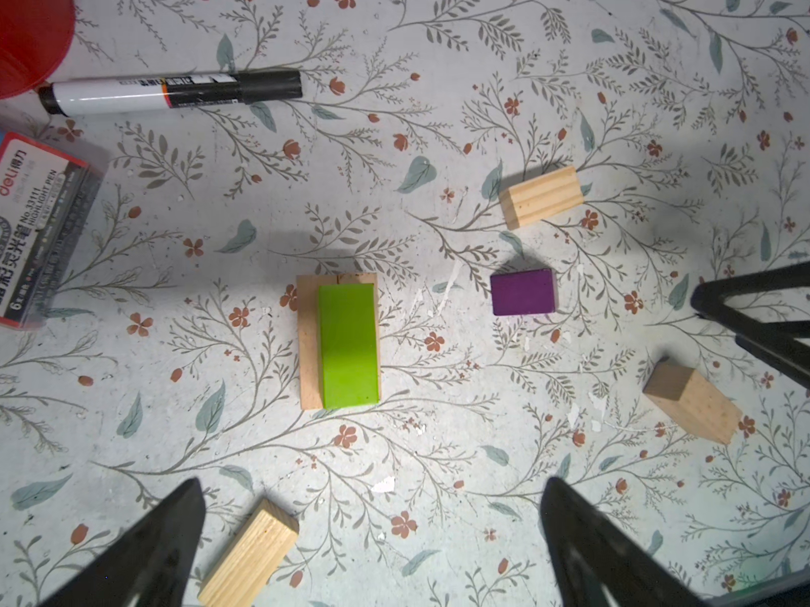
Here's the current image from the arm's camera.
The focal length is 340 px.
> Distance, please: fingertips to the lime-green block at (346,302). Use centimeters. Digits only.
10.0
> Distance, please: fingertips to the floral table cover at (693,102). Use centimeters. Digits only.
41.9
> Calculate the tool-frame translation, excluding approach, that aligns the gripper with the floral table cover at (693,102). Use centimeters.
29.2 right, 10.2 up
